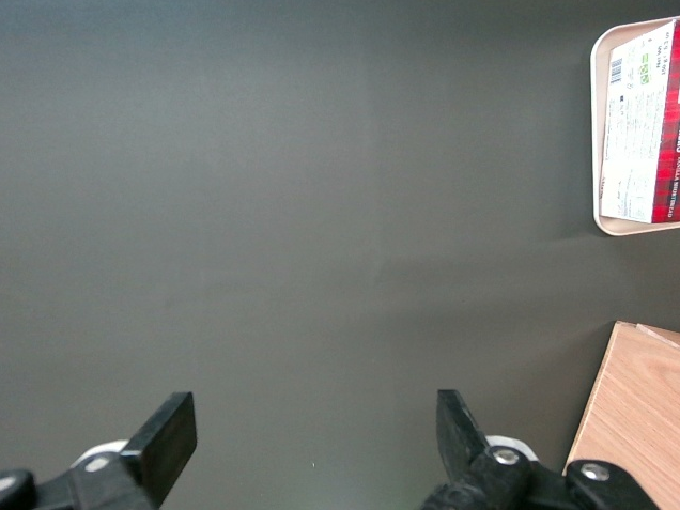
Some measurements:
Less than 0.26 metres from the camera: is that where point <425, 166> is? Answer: No.
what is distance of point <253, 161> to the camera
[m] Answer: 0.537 metres.
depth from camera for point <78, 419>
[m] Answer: 0.609 metres.
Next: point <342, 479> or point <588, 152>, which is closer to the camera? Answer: Point <588, 152>.
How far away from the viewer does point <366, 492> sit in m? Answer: 0.640 metres.
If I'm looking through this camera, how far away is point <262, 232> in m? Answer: 0.556 metres.
